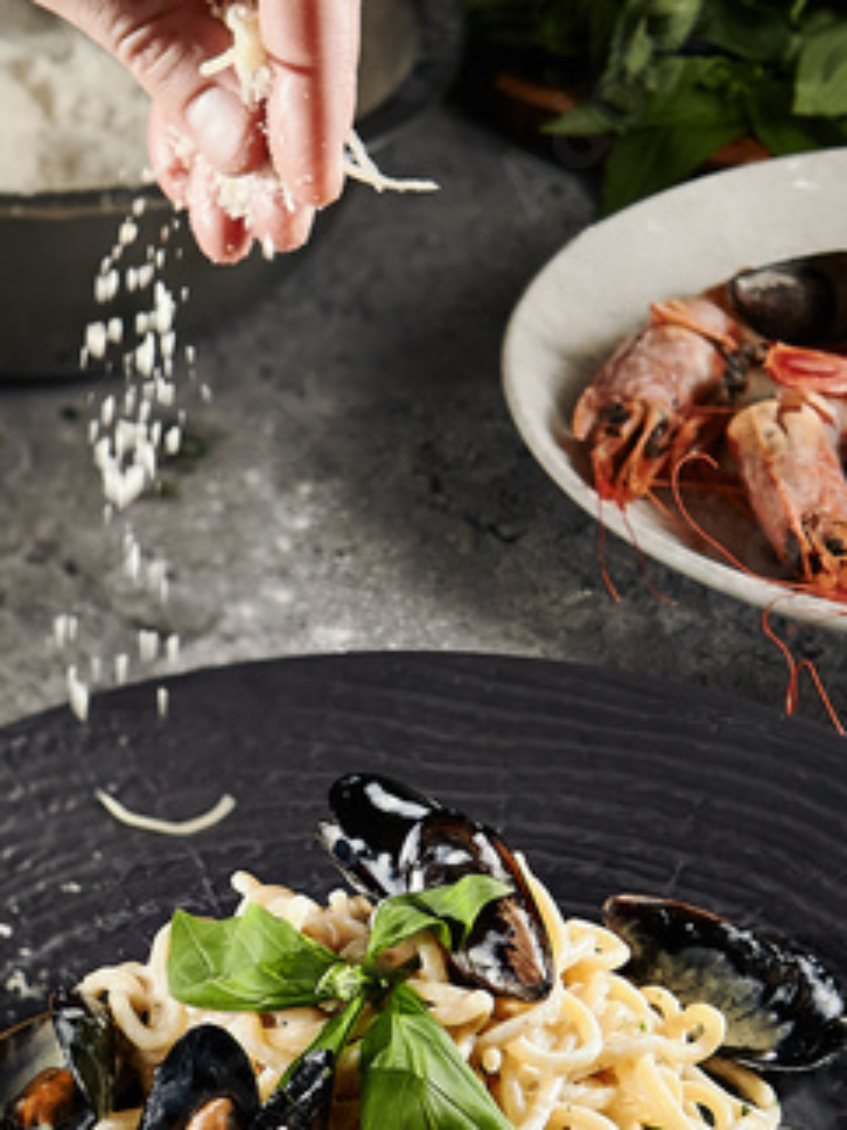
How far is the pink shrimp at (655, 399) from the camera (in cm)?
239.6
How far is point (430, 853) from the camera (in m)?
1.803
